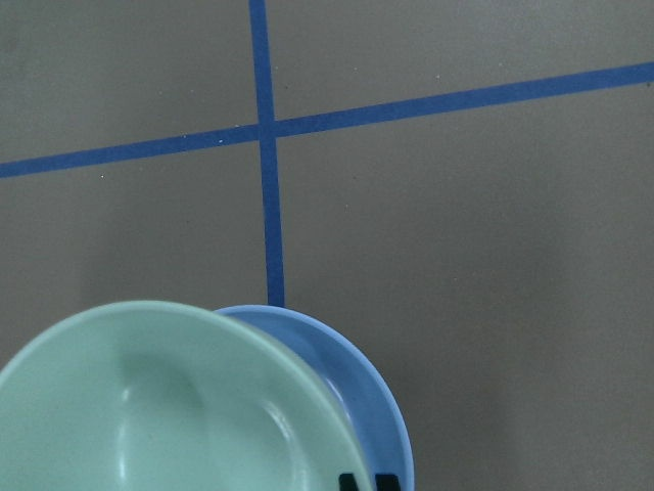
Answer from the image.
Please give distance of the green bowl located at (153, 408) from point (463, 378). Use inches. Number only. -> 5.8
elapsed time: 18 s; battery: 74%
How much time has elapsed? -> 18 seconds have elapsed.
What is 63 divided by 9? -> 7
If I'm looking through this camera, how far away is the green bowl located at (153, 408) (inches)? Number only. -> 7.7
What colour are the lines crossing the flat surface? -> Dark blue
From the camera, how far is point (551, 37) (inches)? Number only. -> 9.8
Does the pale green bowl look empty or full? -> It looks empty.
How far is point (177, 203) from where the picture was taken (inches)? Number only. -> 11.1
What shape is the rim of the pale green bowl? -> The rim is round.
